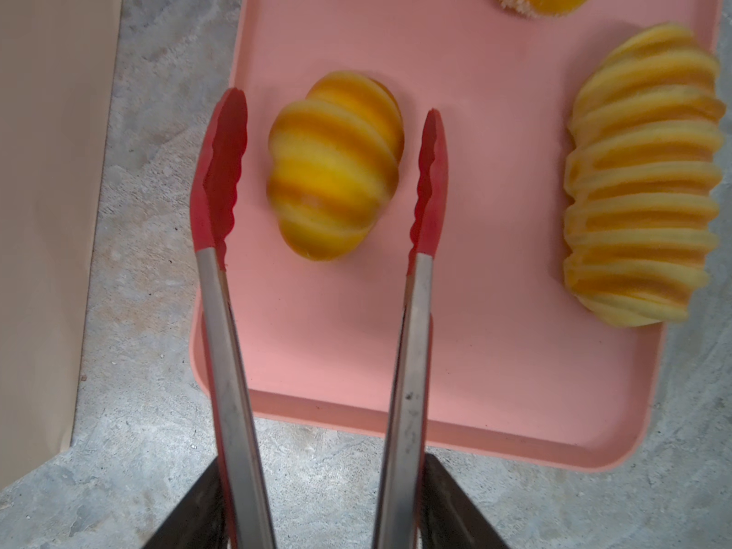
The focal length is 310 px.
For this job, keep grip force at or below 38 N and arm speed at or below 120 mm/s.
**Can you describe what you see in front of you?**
A pair of red-tipped metal tongs is held over a pink tray with yellow-and-brown striped bread-like rolls on it, resting on a mottled grey surface.

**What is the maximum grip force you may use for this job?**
The maximum grip force is 38 N.

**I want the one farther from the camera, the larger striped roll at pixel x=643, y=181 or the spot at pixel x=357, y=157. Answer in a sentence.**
The larger striped roll at pixel x=643, y=181 is the farther one.

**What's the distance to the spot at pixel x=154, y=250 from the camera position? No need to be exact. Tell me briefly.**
Close to 17 centimetres.

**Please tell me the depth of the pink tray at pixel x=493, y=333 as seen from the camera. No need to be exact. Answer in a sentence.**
The depth is 20 centimetres.

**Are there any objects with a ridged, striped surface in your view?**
Yes, there are objects with ridged stripes in view.

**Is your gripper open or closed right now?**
It is open.

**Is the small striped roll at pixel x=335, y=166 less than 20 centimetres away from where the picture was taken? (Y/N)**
Y

